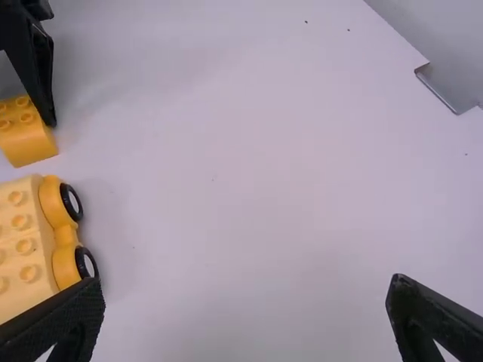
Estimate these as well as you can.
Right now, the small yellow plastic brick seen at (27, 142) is 215 mm from the gripper tips.
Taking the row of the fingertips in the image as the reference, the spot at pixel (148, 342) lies below it.
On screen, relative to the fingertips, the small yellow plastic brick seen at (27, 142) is higher.
